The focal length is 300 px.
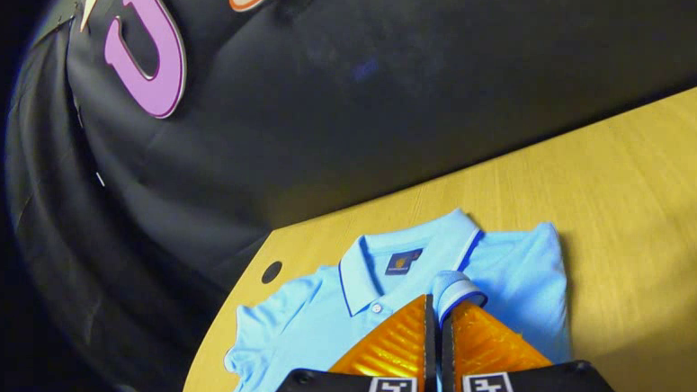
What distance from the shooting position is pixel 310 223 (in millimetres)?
508

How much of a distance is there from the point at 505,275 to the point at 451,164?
18.9 centimetres

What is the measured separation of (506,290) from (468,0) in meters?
0.278

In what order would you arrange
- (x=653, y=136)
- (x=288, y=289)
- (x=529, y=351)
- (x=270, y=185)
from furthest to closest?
(x=270, y=185), (x=288, y=289), (x=653, y=136), (x=529, y=351)

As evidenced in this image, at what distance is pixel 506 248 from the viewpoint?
0.197 meters

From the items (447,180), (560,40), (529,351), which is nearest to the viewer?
(529,351)

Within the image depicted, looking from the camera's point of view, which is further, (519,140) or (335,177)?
(335,177)

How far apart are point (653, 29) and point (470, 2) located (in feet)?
0.646

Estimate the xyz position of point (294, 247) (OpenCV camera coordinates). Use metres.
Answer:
(-0.094, 0.098, 0.476)

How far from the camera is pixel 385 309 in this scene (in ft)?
0.801

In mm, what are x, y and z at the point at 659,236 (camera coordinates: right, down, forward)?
(184, 38, 97)

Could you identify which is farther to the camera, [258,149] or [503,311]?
[258,149]

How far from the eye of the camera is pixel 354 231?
387mm

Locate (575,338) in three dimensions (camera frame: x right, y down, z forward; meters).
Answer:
(0.116, 0.099, 0.107)

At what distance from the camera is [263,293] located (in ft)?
1.433

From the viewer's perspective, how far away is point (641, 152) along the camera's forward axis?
5.55 inches

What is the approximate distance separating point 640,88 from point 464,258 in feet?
0.902

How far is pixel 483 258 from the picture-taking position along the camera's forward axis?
0.682 ft

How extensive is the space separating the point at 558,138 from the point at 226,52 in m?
0.429

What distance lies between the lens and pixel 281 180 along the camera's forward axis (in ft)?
1.513

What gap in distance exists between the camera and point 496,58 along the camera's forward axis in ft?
0.707

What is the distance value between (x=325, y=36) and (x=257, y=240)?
0.506 metres

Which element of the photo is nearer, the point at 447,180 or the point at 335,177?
the point at 447,180
